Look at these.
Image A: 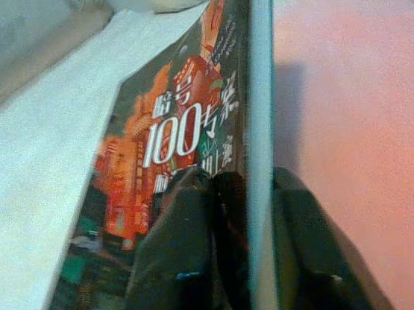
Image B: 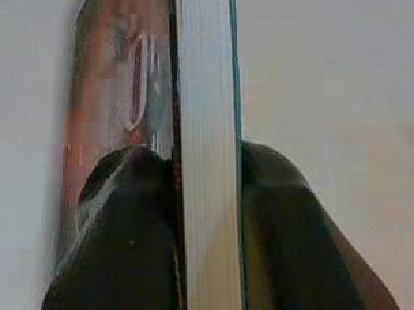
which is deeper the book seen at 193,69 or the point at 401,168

point at 401,168

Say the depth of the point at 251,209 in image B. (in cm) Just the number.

7.9

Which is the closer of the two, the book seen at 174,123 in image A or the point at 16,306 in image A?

book seen at 174,123 in image A

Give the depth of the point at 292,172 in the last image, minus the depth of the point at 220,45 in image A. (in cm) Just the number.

-4.5

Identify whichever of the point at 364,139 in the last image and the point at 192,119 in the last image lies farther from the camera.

point at 364,139 in the last image

